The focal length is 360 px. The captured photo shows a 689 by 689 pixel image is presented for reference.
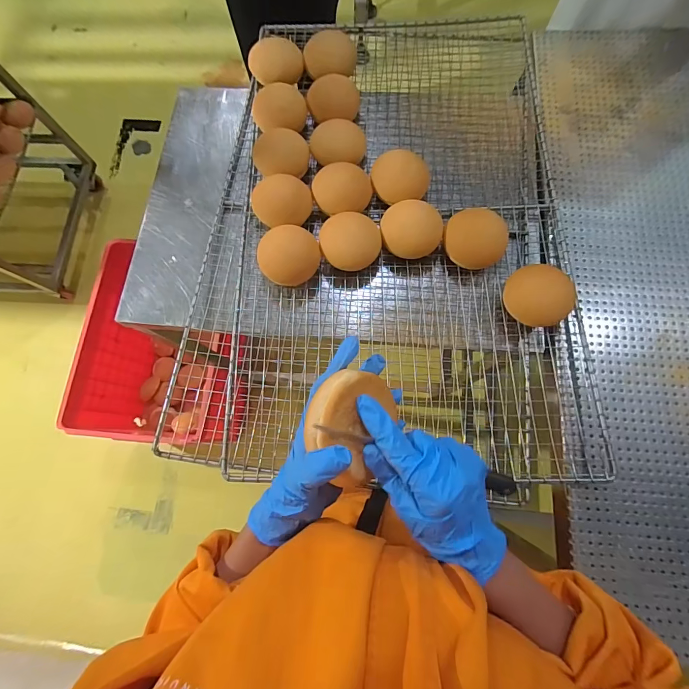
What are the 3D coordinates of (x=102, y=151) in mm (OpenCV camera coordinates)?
(-1162, -924, 1717)

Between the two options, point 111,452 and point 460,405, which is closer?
point 460,405

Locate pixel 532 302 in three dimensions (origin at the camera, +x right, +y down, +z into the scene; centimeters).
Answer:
(28.8, -6.4, 54.8)

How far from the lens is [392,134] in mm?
672

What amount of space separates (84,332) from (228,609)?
1.15m

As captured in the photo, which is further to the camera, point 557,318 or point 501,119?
point 501,119

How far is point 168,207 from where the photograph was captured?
2.144 feet

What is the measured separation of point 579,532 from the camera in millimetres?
492

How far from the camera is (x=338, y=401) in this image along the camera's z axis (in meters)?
0.28

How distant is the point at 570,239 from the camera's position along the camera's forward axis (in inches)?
23.91

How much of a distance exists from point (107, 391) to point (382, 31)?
128.9cm

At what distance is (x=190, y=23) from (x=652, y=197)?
2.38 meters

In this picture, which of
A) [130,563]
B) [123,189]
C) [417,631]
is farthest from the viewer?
[123,189]

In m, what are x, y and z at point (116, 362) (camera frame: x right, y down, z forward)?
(-0.787, 0.064, 1.238)

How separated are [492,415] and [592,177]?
47.8 centimetres

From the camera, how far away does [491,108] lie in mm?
683

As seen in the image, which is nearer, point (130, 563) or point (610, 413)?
point (610, 413)

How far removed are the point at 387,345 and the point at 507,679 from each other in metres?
0.39

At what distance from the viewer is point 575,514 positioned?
1.638ft

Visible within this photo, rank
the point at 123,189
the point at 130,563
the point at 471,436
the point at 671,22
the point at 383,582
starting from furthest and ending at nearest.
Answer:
the point at 123,189 → the point at 130,563 → the point at 671,22 → the point at 471,436 → the point at 383,582

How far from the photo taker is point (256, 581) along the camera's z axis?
0.884ft

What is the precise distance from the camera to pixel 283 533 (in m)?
0.32

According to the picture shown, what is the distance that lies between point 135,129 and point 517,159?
1.90 m
